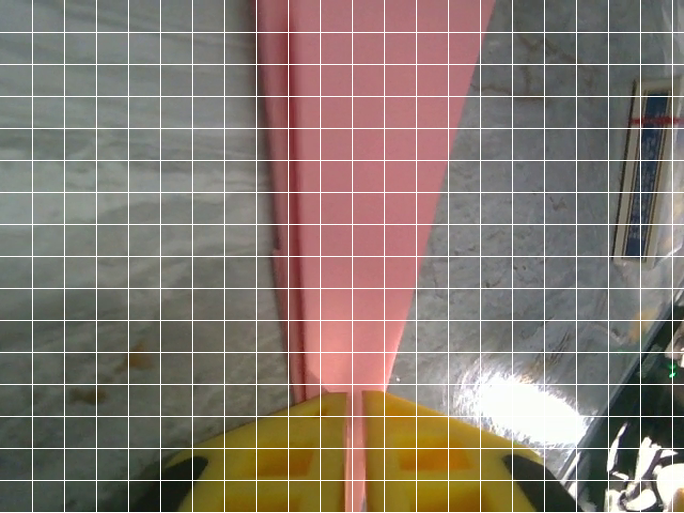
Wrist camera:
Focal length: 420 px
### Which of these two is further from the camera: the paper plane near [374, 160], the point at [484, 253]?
the point at [484, 253]

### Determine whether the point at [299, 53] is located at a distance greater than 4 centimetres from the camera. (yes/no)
yes

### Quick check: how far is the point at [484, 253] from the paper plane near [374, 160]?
5.5 centimetres

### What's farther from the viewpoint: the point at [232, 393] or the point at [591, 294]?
the point at [591, 294]

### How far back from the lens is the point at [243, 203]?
7.1 centimetres

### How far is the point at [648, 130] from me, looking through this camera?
19.3 centimetres

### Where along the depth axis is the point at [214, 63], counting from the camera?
6.4 centimetres

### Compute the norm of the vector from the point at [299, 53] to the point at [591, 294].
18.9 centimetres

